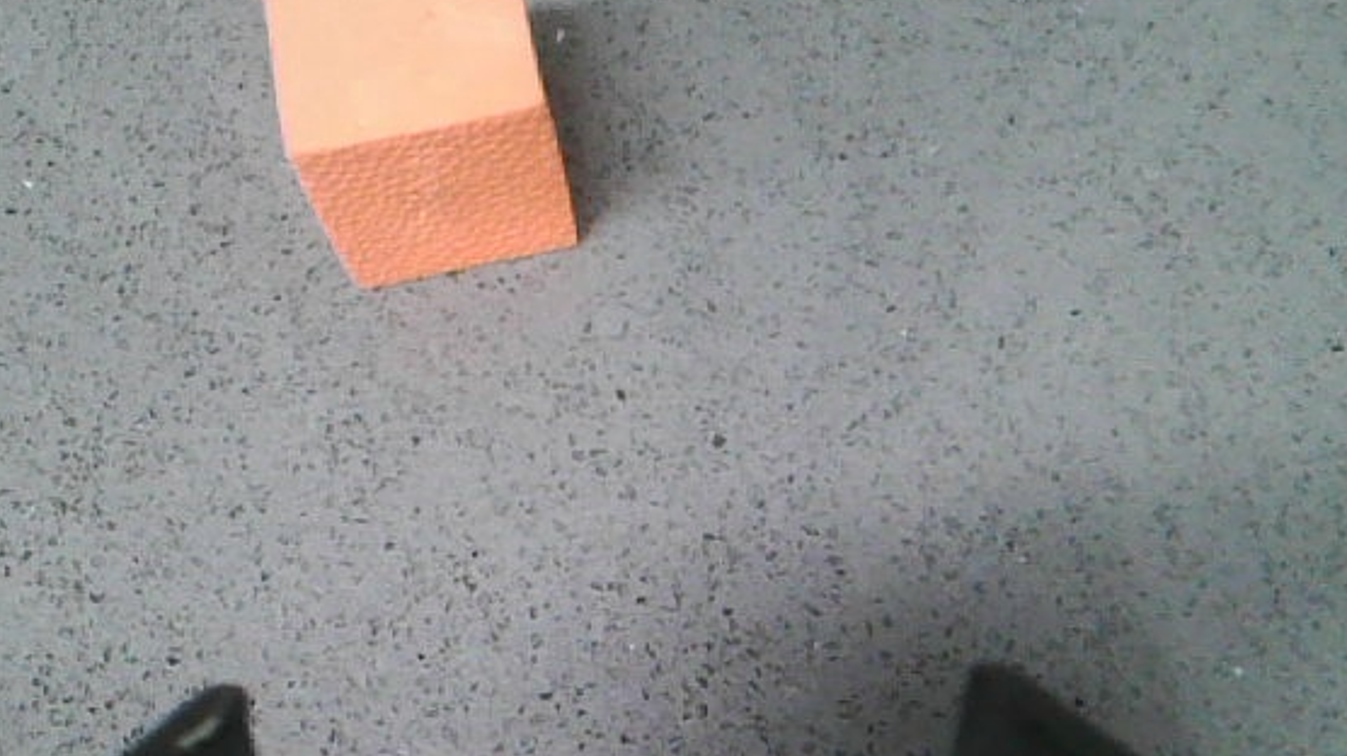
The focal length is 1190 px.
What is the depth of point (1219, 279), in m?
0.30
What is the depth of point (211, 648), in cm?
28.0
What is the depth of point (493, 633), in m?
0.28
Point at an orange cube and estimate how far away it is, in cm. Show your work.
Location: (420, 134)
Opposite edges: (282, 122), (536, 68)
Size in pixels = √((536 - 282)² + (122 - 68)²) = 260 px
Actual size ≈ 5.7 cm
Distance from the camera = focal length · actual size / size in pixels = 1190 · 5.7 / 260 = 26.1 cm
